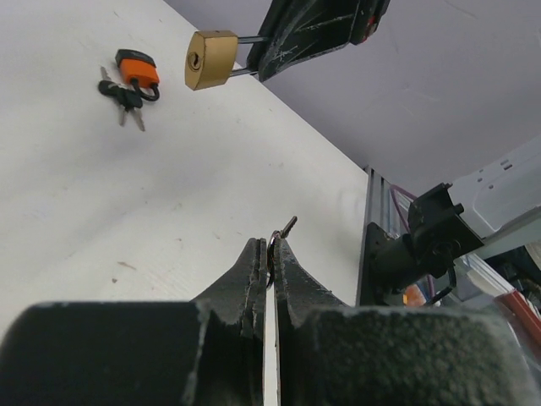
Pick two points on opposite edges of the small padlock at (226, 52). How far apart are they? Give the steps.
Real span: about 2.7 cm
Opposite edges: (226, 30), (226, 81)
Span in the image = 81 - 30 = 51 px
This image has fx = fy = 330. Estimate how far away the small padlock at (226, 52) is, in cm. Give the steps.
Depth = focal length * real span / span in the image = 330 * 2.7 / 51 = 17.5 cm
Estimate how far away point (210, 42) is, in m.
0.168
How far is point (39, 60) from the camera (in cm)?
34.1
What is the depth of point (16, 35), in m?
0.344
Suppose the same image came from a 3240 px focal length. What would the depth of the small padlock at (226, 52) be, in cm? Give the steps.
Depth = focal length * real span / span in the image = 3240 * 2.7 / 51 = 171.5 cm
